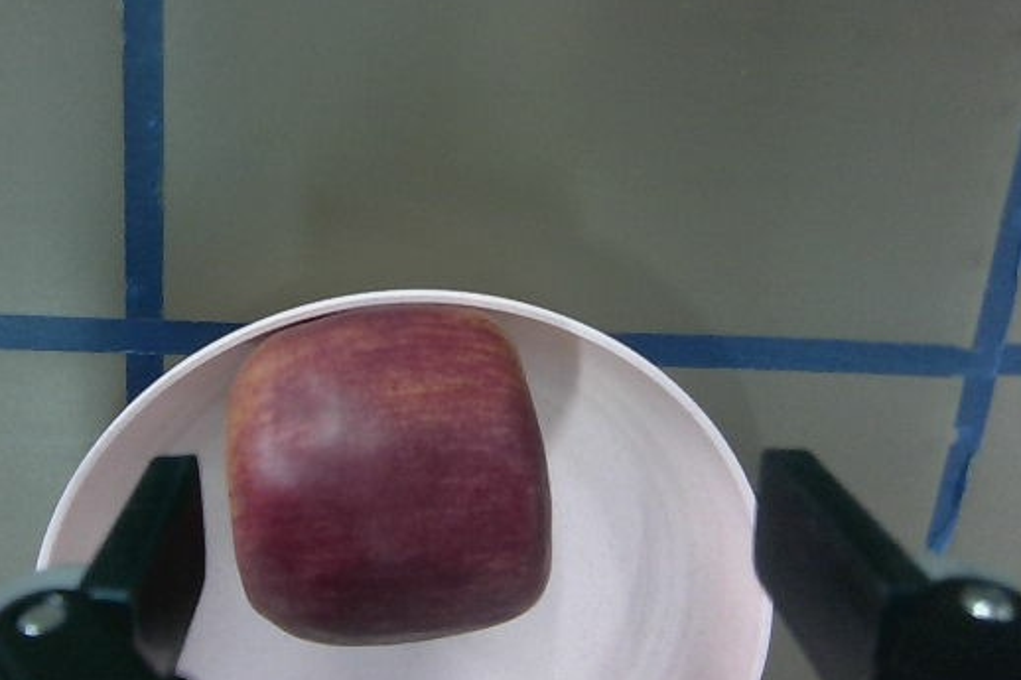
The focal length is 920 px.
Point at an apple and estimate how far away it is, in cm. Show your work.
Pixel: (391, 497)
Edge pixels: (368, 307), (405, 640)
Apparent size = √((405 - 368)² + (640 - 307)²) = 335 px
Physical size ≈ 7.0 cm
Depth = focal length × physical size / apparent size = 920 × 7.0 / 335 = 19.2 cm
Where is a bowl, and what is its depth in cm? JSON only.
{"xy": [645, 633], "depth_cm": 27.3}
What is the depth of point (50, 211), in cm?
23.7
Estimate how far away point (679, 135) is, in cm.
24.4
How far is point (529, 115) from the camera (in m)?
0.24
